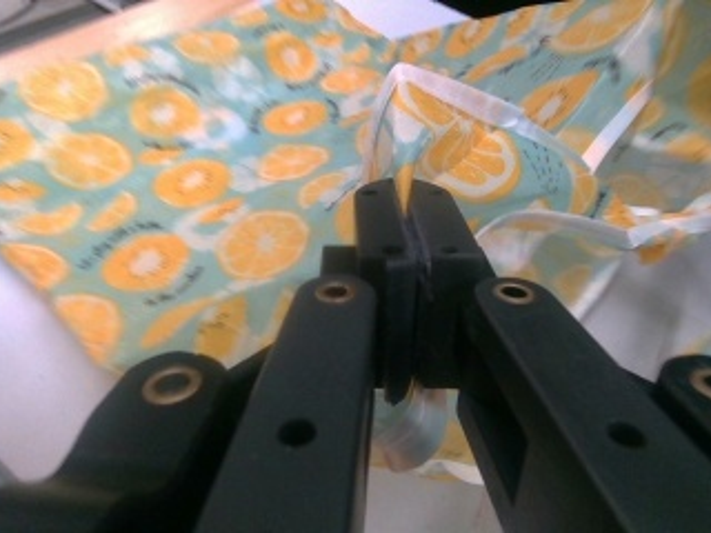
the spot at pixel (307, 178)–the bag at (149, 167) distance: 10.3 cm
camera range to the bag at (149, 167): 31.8 cm
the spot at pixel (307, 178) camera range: 32.6 cm
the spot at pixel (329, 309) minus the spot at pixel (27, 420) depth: -14.2 cm
